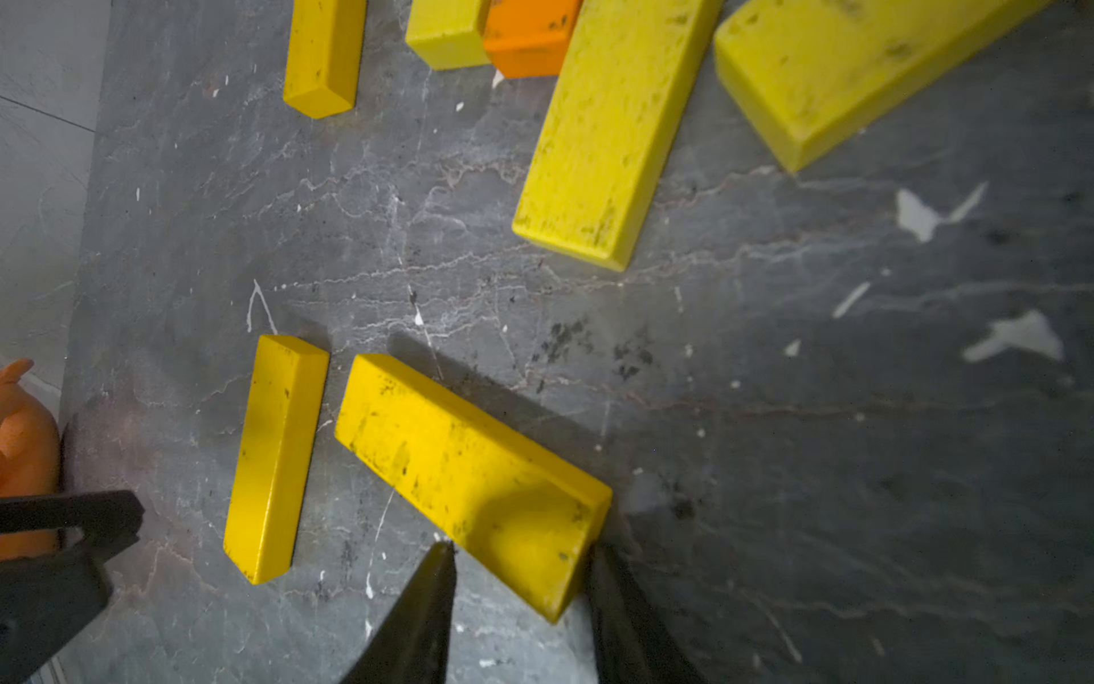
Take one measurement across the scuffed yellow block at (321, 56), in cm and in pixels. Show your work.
Physical size ≈ 2.9 cm
Opposite edges: (288, 53), (360, 61)
Apparent size = √((360 − 288)² + (61 − 53)²) = 72 px
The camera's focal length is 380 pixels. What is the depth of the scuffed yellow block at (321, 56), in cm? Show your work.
Depth = focal length × physical size / apparent size = 380 × 2.9 / 72 = 15.3 cm
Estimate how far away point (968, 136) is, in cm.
6.7
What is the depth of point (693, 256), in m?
0.09
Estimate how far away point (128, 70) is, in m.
0.32
